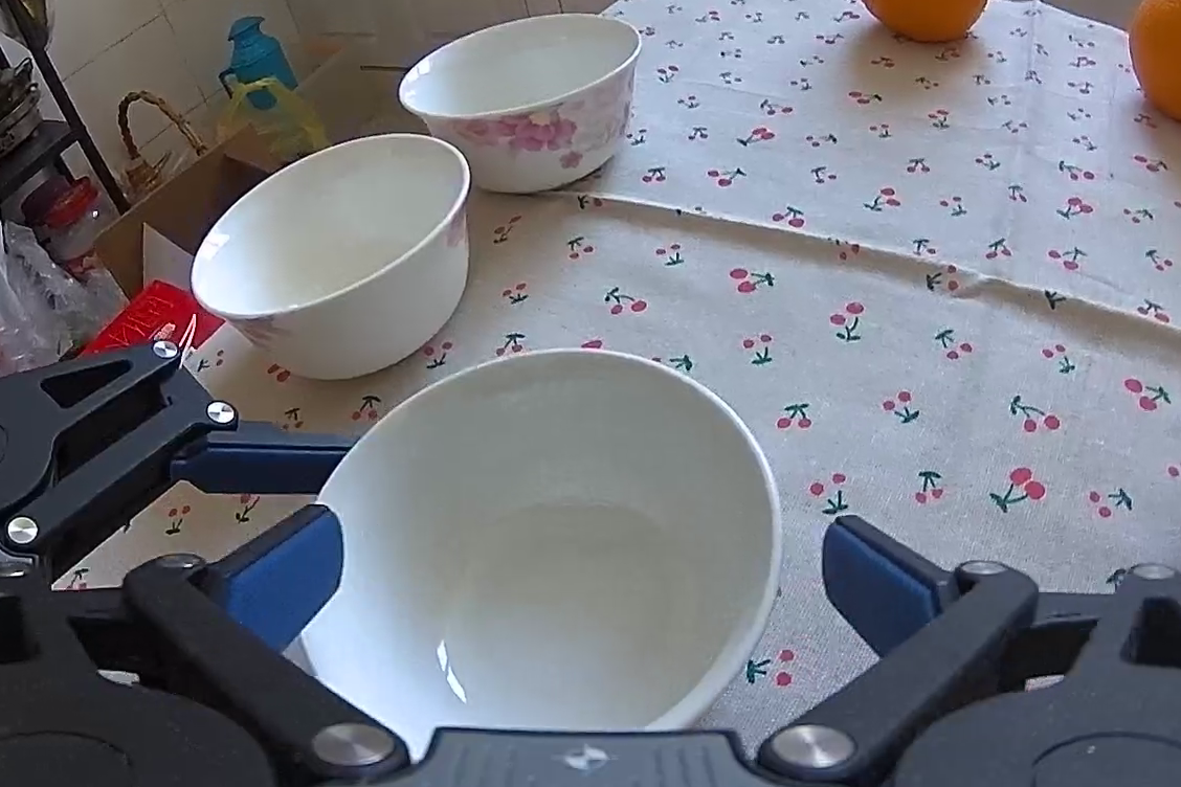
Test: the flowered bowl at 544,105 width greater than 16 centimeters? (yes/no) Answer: no
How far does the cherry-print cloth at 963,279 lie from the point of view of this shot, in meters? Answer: approximately 0.258 meters
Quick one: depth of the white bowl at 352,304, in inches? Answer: approximately 9.5 inches
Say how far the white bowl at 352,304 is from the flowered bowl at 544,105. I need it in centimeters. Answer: approximately 11.4 centimeters
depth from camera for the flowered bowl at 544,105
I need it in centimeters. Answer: approximately 29.7 centimeters
